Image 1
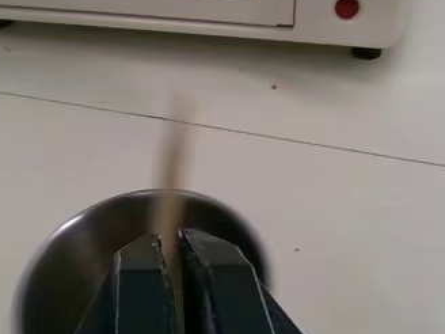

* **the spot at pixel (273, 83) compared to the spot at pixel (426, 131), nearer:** The spot at pixel (426, 131).
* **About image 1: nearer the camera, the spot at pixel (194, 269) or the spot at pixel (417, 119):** The spot at pixel (194, 269).
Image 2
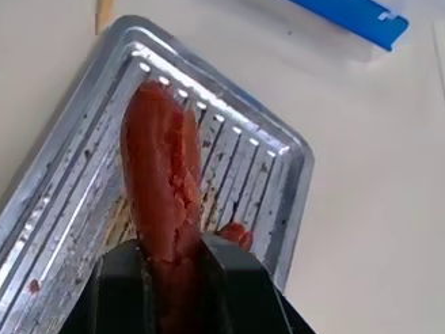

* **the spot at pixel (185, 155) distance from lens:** 3.7 inches.
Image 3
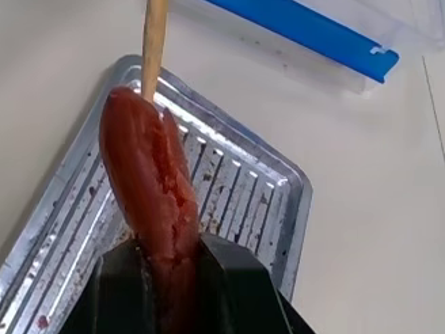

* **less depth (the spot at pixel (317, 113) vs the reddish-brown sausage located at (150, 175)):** The reddish-brown sausage located at (150, 175).
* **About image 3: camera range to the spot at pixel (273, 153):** 12.8 inches.
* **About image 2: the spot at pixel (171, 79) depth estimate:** 11.5 inches.
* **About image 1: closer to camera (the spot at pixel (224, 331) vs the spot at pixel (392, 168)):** The spot at pixel (224, 331).
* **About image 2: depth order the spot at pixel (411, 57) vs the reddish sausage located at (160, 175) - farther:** The spot at pixel (411, 57).
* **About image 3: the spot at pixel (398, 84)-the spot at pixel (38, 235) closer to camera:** The spot at pixel (38, 235).
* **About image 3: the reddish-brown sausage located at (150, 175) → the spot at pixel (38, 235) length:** 5.7 inches.
